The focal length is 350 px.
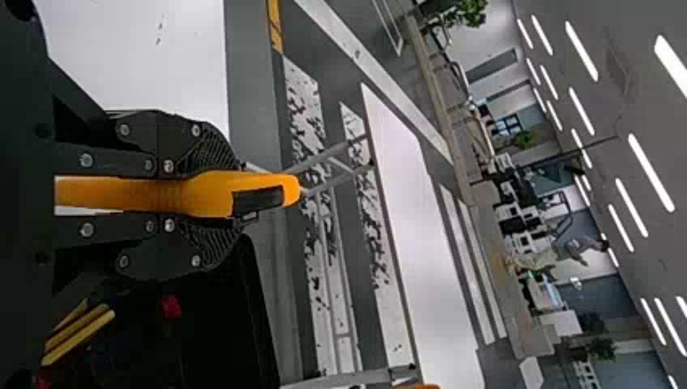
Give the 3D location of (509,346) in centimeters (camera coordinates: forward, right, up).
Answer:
(527.3, 242.0, -231.1)

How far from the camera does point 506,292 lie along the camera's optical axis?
600.4 centimetres

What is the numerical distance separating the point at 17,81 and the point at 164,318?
38.2 cm

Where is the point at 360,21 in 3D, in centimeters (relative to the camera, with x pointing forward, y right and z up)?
(454.2, 14.8, 221.6)

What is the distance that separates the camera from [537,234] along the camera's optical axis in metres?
8.46

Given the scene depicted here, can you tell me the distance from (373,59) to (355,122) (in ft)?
5.38

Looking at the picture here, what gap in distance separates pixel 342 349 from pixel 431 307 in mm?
824

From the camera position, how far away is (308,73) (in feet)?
8.96

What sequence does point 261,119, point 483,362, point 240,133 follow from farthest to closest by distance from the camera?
1. point 483,362
2. point 261,119
3. point 240,133

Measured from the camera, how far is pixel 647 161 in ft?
16.11

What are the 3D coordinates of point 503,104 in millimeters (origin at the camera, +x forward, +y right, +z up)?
(9967, 4377, 2514)

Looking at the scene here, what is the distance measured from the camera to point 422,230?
140.6 cm

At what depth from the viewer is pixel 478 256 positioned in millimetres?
5572

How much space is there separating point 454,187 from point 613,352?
27.648 ft

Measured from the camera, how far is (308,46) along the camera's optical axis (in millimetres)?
2905

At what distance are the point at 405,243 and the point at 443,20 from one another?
25.031 ft

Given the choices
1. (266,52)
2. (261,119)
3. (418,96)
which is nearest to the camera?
(261,119)

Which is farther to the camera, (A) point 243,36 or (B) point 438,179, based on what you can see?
(B) point 438,179

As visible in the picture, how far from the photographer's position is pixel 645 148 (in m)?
4.83

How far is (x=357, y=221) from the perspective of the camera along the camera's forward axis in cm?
257.1

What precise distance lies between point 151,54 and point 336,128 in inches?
89.38

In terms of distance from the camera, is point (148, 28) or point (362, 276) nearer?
point (148, 28)

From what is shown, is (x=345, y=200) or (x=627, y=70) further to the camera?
(x=627, y=70)
